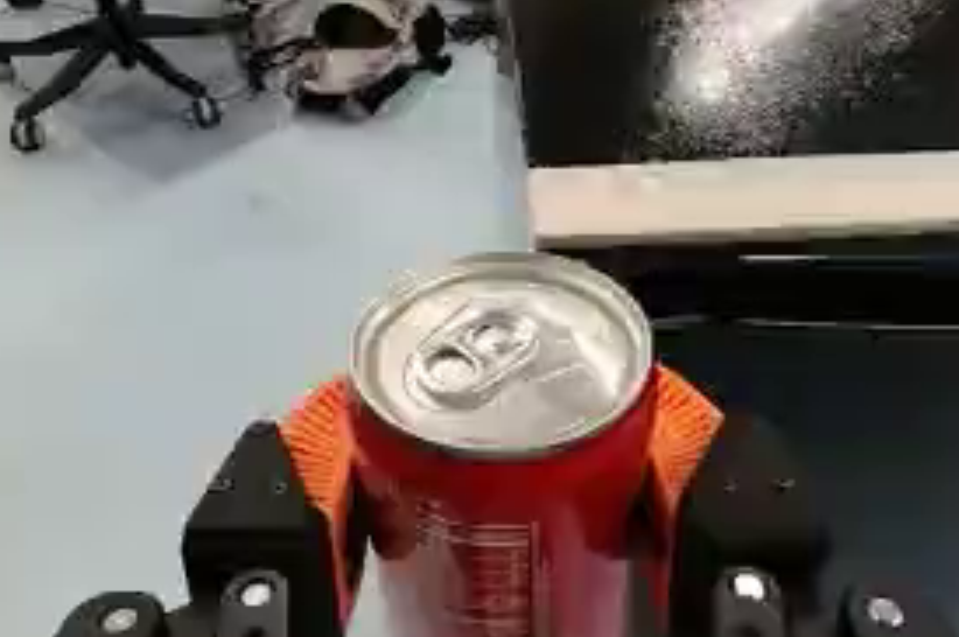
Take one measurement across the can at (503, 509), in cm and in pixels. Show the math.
True span ≈ 4.6 cm
Endpoints: (369, 509), (631, 509)
Span in pixels = 631 − 369 = 262 px
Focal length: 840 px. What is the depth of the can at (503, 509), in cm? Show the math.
Distance from the camera = focal length × true span ÷ span in pixels = 840 × 4.6 ÷ 262 = 14.7 cm
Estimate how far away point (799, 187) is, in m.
0.369
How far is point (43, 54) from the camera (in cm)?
210.8
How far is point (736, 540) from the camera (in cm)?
13.3
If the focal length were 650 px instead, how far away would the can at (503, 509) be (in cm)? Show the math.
Distance from the camera = focal length × true span ÷ span in pixels = 650 × 4.6 ÷ 262 = 11.4 cm
